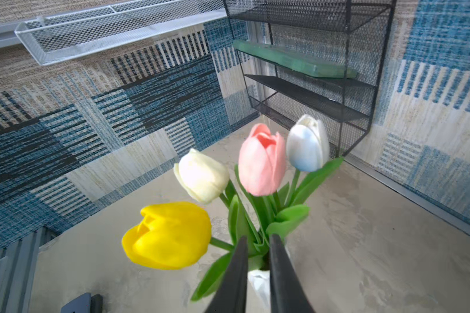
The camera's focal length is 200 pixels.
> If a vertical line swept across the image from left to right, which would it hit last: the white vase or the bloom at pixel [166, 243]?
the white vase
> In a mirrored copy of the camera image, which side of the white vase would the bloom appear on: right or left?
right
